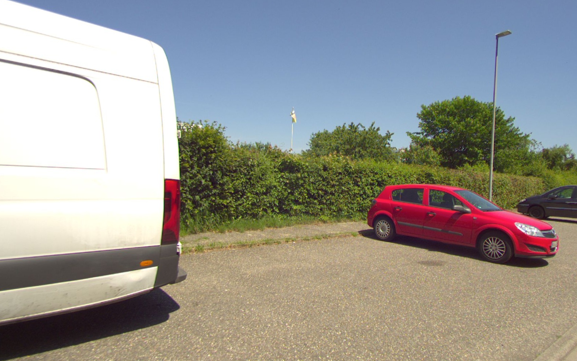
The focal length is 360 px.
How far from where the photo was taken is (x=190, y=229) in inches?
314

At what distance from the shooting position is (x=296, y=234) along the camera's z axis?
8.52 m

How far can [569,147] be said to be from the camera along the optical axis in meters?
37.5

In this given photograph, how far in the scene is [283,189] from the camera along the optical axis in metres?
9.95

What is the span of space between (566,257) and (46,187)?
9458 millimetres

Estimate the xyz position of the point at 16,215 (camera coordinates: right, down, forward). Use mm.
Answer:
(-1925, 240, 2587)

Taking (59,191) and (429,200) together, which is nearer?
(59,191)

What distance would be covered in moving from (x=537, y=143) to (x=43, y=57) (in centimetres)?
5155

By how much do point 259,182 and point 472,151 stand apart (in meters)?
28.7

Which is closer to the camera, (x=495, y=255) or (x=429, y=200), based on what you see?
(x=495, y=255)

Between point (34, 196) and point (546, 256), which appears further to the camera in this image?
point (546, 256)

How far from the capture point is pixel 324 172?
36.1ft

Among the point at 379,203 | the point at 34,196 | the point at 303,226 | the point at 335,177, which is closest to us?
the point at 34,196

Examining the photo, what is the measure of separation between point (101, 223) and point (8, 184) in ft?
2.16

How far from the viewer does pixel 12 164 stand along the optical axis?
2.58 metres

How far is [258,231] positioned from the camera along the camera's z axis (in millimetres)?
8705

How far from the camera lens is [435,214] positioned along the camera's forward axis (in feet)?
26.2

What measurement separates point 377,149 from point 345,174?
1655cm

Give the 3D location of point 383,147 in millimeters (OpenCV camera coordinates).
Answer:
(7915, -2592, 29669)

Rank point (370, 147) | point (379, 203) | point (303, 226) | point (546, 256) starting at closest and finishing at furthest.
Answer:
point (546, 256)
point (379, 203)
point (303, 226)
point (370, 147)

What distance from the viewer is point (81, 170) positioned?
9.38 ft

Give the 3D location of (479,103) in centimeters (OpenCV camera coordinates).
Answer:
(1768, -681, 3288)

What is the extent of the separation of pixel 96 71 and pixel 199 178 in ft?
16.9
